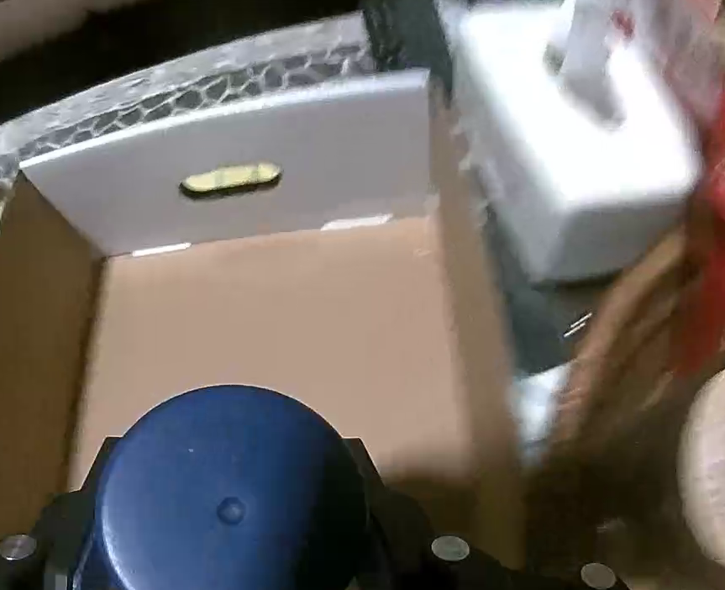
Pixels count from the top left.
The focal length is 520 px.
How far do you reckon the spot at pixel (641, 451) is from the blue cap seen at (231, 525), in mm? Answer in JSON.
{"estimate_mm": 246}
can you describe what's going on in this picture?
the camera is looking down into an open, empty-looking cardboard box with a handle slot in its far side. a round blue object held by dark gripper parts is in the foreground. to the right there's some blurry clutter, including a white container, something brown and curved, and something red.
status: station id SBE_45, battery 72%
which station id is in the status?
it's SBE_45.
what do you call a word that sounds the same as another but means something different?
it's called a homophone, like 'pair' and 'pear'.
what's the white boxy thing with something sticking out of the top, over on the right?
it looks like a tissue box with a tissue poking out.
